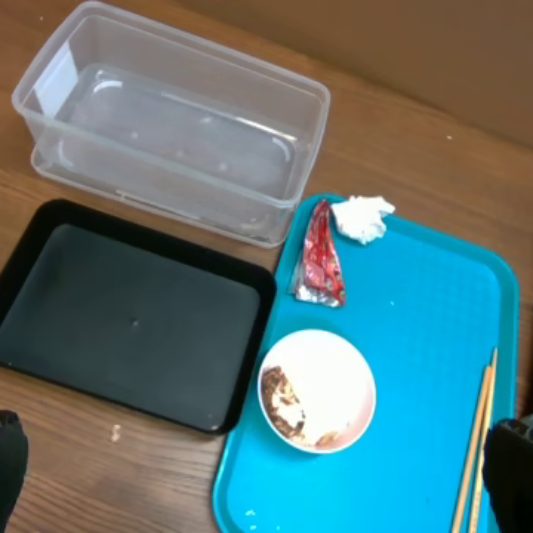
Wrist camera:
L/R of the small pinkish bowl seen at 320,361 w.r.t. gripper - Right.
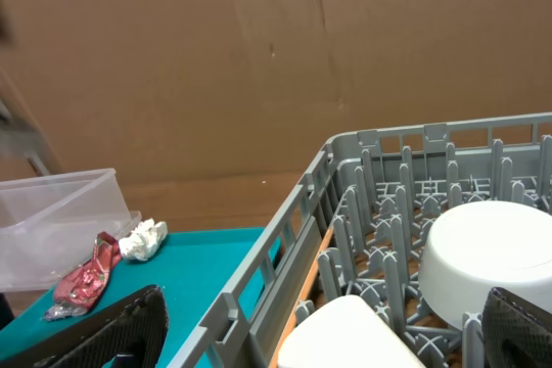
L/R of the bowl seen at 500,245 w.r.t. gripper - Right.
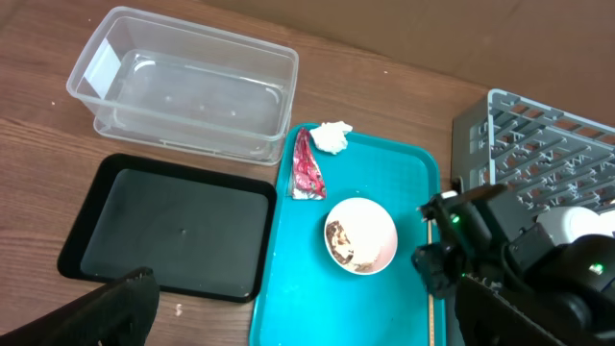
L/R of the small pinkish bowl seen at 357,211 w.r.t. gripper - Right.
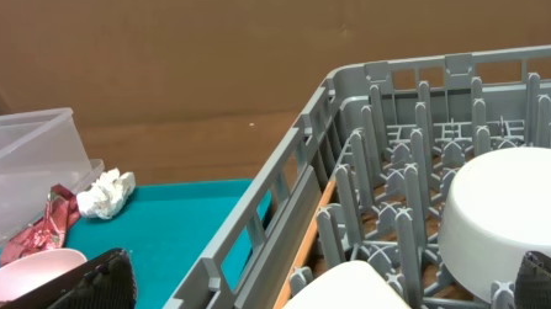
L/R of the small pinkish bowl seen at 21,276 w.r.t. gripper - Left.
